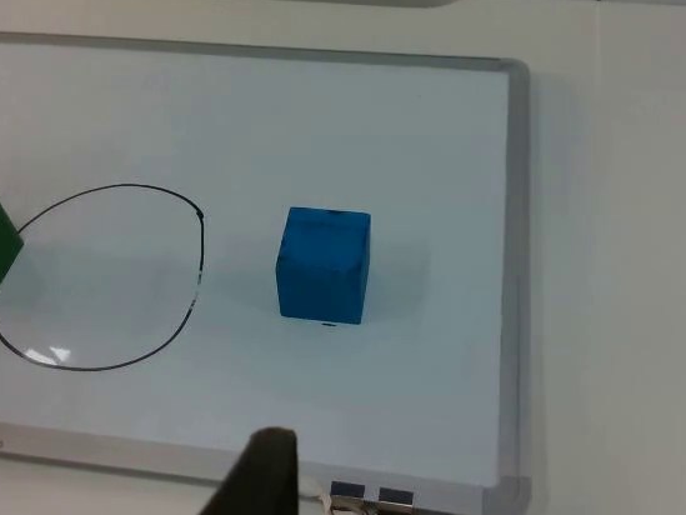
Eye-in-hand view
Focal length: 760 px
distance camera the spot at (66, 468)
In m, please.

The depth is 0.42 metres.

What's the camera depth reading for the spot at (323, 120)? In m, please.

0.60 metres.

camera to the spot at (260, 41) distance pls
In m, please.

It's roughly 0.69 metres from the lens.

Which of the spot at (417, 155) and the spot at (446, 495) is the camera farther from?

The spot at (417, 155), it's more distant.

please estimate depth for the spot at (129, 320)
In m, please.

The spot at (129, 320) sits about 0.48 metres away.

